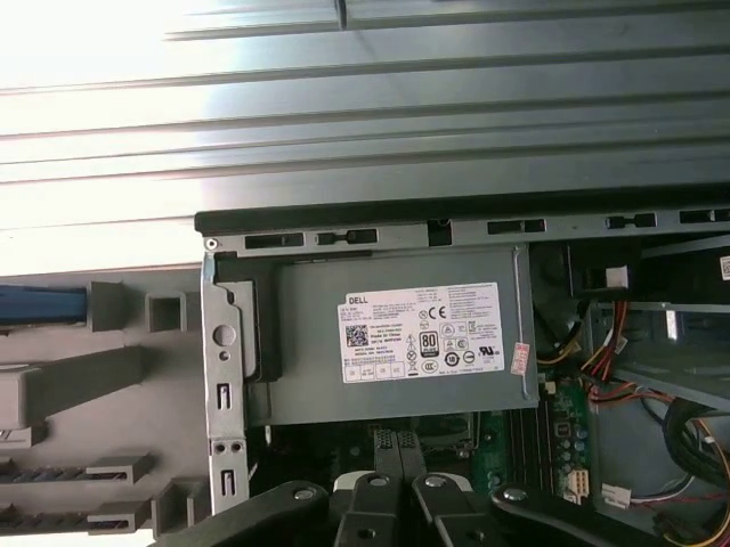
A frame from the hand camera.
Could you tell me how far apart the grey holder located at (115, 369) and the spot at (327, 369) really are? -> 199 mm
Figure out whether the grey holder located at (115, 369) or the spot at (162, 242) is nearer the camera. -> the grey holder located at (115, 369)
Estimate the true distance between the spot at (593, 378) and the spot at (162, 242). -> 351 mm
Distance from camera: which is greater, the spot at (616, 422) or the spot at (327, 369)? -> the spot at (616, 422)
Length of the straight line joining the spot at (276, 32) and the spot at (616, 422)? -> 433 mm
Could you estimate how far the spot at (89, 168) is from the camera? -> 377 mm
